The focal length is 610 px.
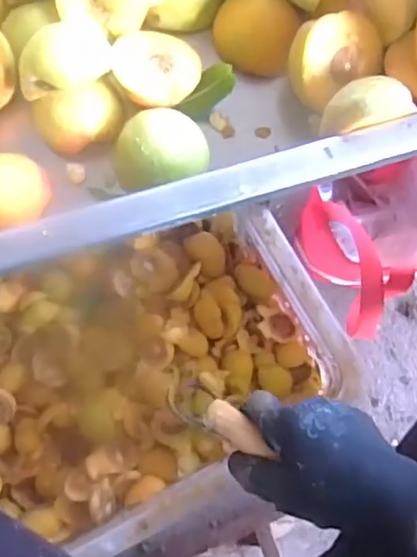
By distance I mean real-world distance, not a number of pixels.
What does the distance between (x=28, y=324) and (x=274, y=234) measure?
10.06 inches

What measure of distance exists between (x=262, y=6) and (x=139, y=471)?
396 millimetres

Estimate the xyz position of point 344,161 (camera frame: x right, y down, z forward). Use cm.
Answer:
(7.8, -6.7, 34.2)

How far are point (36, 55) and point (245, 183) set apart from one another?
0.145 meters

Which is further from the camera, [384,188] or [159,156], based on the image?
[384,188]

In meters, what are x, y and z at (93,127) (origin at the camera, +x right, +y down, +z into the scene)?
(-0.072, -0.095, 0.380)

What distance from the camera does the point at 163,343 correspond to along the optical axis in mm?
549

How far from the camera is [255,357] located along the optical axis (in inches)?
21.99

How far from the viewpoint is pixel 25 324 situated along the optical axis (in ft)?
1.969

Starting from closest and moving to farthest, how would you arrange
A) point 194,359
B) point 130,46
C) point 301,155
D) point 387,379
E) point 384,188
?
point 301,155
point 130,46
point 194,359
point 384,188
point 387,379

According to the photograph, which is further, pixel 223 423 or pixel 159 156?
pixel 223 423

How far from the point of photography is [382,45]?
0.380m

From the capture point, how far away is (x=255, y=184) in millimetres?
341

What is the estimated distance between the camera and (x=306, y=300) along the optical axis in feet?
1.648

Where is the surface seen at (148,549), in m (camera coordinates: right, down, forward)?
(-0.067, 0.307, 0.728)

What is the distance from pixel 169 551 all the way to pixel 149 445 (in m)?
0.241

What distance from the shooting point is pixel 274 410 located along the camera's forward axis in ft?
1.321

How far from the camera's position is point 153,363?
1.786 feet

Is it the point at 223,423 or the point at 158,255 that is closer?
the point at 223,423

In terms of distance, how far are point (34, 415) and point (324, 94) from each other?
40.0 centimetres

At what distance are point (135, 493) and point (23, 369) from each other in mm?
160

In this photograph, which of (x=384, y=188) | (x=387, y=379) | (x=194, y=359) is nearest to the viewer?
(x=194, y=359)

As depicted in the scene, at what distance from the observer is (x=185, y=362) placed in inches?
21.98
